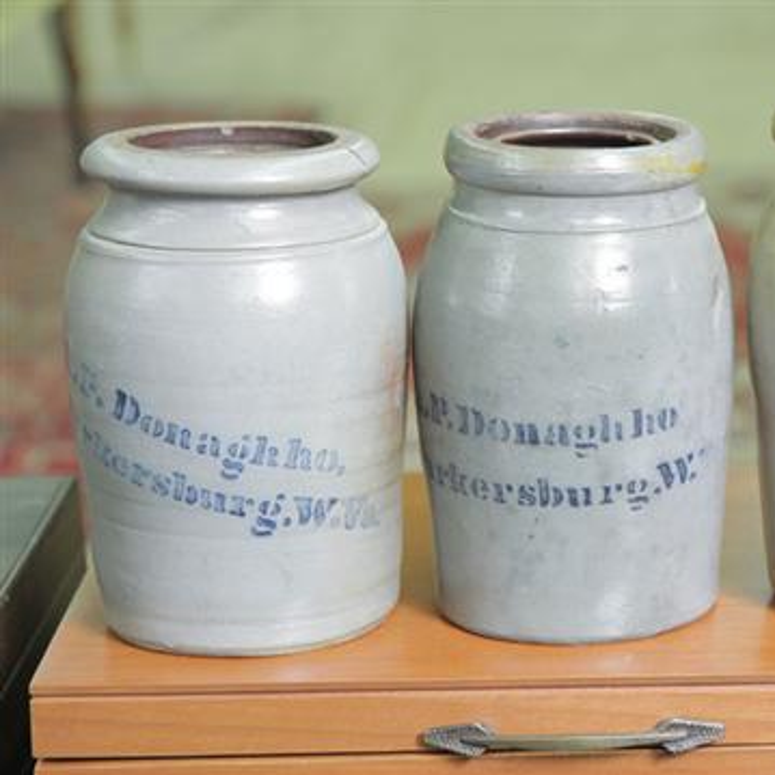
Prompt: In the real world, how long is the metal drawer handle at (573,741)? Reply in plain English.
Response: Around 0.4 ft long.

Prompt: the depth at the metal drawer handle at (573,741)? Reply in plain English.
Response: Somewhere near 4.8 ft.

